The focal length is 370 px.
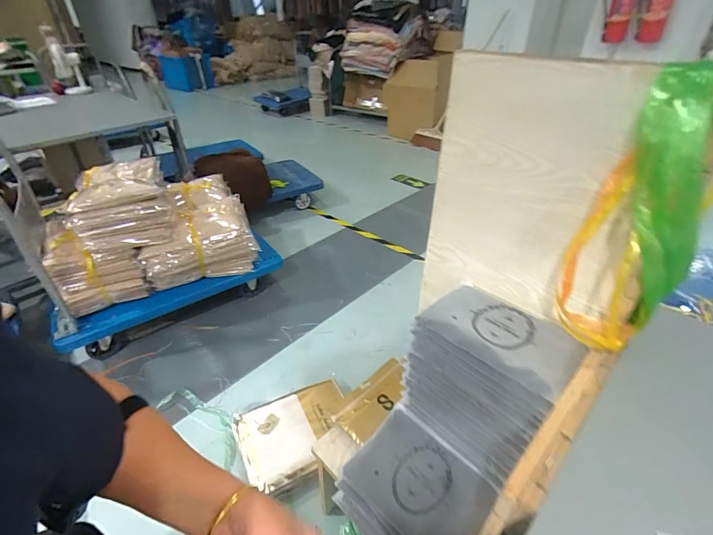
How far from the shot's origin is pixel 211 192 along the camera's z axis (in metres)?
1.53

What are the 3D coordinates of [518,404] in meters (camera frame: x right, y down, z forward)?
(0.221, 0.188, 0.513)

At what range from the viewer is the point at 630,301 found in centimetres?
47.1

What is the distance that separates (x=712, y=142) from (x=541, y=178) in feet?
0.61

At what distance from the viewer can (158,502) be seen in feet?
1.11

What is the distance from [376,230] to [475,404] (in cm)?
175.6

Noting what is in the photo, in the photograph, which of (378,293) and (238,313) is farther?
(378,293)

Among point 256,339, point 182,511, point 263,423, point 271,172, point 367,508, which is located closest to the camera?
point 182,511

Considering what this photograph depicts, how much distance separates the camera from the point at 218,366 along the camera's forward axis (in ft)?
4.29

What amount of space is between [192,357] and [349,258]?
851mm

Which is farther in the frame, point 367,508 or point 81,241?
point 81,241

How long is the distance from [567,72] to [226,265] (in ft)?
3.99

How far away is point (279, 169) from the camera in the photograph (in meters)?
2.29

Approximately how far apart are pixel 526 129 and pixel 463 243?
224mm

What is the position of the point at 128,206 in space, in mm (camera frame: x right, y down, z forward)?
(-720, -192, 1118)

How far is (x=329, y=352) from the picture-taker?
1403 millimetres

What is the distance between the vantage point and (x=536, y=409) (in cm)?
49.4

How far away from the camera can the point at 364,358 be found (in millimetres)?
1395

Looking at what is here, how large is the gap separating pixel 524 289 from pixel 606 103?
0.974ft

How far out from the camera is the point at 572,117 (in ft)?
1.56

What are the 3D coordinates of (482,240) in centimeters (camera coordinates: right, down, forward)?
(21.9, -4.8, 65.0)

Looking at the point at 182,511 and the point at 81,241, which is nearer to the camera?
the point at 182,511

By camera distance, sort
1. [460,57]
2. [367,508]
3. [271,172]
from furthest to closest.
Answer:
[271,172] → [367,508] → [460,57]
